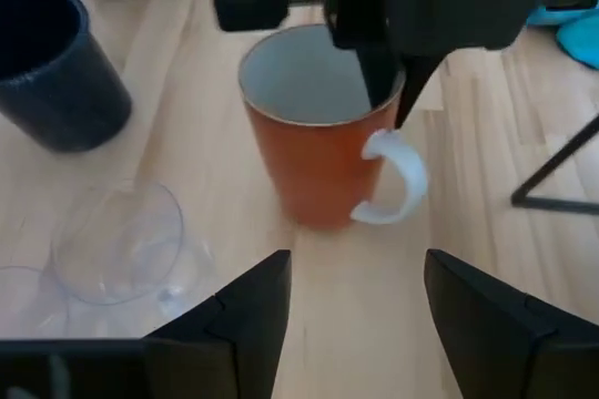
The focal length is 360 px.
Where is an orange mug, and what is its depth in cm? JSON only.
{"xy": [326, 134], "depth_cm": 17.8}
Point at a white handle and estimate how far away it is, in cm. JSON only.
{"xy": [385, 144], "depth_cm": 19.0}
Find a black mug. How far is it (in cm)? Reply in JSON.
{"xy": [50, 83], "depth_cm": 24.5}
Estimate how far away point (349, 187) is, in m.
0.226
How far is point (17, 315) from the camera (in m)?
0.253
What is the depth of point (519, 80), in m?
0.375
